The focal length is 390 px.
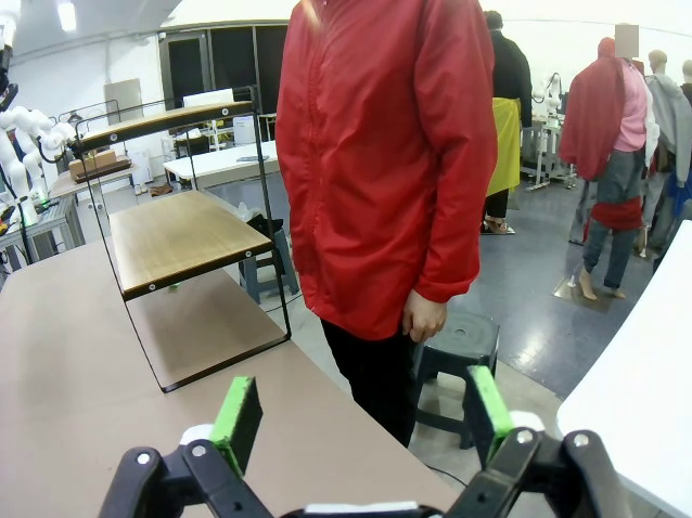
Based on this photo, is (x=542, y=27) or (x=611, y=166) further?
(x=542, y=27)

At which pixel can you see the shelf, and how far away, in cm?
[183,237], 54.1 cm

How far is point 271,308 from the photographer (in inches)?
88.56

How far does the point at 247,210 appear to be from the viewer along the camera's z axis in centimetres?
230.4

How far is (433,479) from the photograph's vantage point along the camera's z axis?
34.9 cm

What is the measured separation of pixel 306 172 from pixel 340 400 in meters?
0.428

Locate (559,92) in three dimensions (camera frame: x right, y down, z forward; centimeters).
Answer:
(267.1, -211.2, 409.8)

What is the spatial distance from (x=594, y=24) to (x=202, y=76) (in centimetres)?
650.9

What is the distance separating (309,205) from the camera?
2.413 ft

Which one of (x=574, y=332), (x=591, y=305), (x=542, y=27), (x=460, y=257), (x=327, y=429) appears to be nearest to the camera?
(x=327, y=429)

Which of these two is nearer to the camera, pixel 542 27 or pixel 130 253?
pixel 130 253

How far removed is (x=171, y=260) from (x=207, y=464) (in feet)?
1.425

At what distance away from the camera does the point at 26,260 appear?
187.0 centimetres

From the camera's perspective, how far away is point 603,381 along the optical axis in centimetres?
43.2

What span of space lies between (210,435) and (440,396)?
4.979 feet

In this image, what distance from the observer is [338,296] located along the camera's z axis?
70.6cm

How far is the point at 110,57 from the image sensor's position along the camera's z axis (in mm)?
4836

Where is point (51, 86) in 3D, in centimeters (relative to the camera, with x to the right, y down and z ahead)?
(-449.4, -268.7, 432.3)
